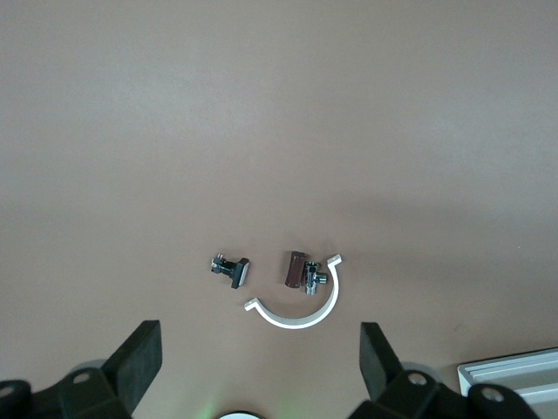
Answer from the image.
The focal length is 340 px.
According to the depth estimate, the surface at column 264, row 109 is 23 inches from the camera.
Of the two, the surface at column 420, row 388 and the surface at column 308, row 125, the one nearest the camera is the surface at column 420, row 388.
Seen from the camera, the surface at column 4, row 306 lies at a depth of 26 inches.
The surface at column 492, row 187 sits 23 inches from the camera.
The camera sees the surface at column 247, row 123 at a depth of 23 inches.
